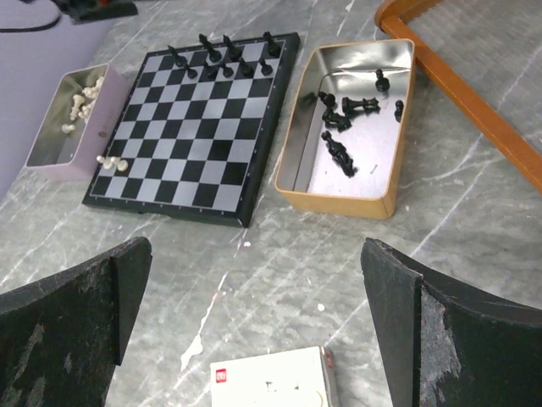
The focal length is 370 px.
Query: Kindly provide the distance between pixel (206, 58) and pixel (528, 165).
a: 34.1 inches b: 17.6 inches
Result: b
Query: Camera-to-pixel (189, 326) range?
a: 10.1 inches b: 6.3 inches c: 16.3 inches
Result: c
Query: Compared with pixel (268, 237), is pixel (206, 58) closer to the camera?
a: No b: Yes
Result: a
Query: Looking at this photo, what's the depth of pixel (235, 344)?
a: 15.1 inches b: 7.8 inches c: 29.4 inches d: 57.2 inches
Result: a
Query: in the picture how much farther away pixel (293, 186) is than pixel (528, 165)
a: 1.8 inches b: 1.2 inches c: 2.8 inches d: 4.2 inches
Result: d
